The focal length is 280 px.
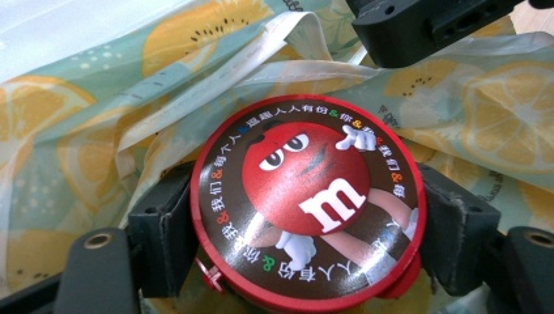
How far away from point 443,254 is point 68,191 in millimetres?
96

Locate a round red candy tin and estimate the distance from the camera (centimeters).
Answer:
(307, 202), 6.5 centimeters

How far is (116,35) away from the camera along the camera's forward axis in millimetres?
179

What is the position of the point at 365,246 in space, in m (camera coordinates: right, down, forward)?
(0.019, 0.019, 0.061)

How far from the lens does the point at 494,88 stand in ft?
0.41

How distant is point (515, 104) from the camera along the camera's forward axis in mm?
121

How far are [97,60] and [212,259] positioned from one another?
0.06m

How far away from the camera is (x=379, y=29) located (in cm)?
8.6

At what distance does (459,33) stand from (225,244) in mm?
88

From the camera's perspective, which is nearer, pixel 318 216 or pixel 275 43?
pixel 318 216

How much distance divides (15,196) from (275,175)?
60 mm

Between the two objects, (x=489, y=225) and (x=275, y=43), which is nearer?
(x=489, y=225)

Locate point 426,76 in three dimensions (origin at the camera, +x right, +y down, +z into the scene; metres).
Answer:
(0.071, -0.038, 0.134)

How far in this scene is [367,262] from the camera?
0.197 feet

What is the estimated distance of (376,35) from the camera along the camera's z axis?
89mm

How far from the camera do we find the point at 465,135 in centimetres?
13.0

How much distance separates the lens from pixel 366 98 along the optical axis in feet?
0.44
